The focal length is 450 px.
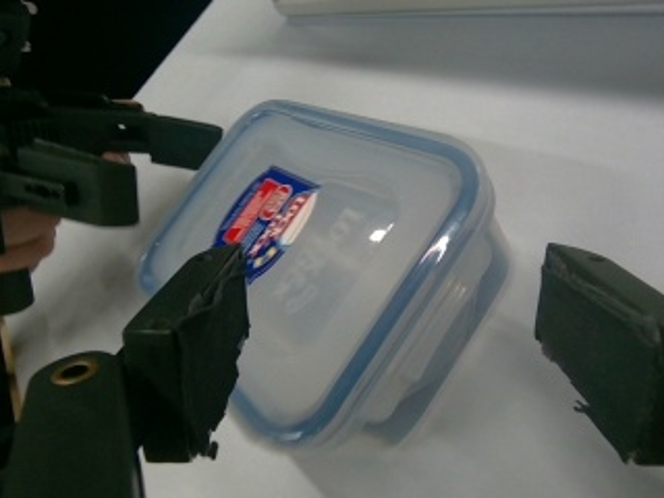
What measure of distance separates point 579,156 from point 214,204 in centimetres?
13.2

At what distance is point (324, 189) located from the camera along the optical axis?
13.8 centimetres

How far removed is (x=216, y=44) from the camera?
0.39 metres

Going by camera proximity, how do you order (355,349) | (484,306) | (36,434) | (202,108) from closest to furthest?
(36,434) → (355,349) → (484,306) → (202,108)

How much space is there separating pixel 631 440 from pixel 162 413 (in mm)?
73

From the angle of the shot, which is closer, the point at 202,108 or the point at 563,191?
the point at 563,191

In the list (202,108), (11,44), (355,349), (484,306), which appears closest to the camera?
(355,349)

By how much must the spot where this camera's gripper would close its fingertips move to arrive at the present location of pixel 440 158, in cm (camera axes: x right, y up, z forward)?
(1.4, 3.0, 0.6)

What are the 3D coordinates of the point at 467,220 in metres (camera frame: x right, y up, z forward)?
(0.032, 0.007, 0.106)

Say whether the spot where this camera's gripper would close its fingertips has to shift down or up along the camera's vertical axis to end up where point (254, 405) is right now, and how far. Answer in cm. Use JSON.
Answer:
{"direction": "down", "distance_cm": 3.4}

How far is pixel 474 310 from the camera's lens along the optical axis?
0.487 ft

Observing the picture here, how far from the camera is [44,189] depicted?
0.16 metres

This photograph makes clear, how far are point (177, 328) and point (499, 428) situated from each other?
4.01 inches

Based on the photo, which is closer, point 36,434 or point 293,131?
point 36,434

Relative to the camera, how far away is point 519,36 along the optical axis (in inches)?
7.68

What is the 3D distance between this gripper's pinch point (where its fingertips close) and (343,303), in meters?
0.01

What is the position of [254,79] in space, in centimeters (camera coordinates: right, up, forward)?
(-5.5, 12.0, 32.3)

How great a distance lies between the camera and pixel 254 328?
129mm

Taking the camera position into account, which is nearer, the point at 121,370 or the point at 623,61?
the point at 121,370

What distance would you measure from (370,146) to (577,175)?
0.244 ft

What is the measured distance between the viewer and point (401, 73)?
0.23 meters

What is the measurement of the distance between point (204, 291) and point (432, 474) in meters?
0.10

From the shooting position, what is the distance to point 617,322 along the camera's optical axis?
7.1cm

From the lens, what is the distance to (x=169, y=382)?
0.222 ft

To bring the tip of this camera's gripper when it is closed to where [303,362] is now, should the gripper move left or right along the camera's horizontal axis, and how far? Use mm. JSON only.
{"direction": "left", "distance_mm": 21}

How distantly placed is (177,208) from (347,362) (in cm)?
11.2

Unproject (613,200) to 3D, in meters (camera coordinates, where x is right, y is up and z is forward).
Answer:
(0.090, 0.016, 0.139)
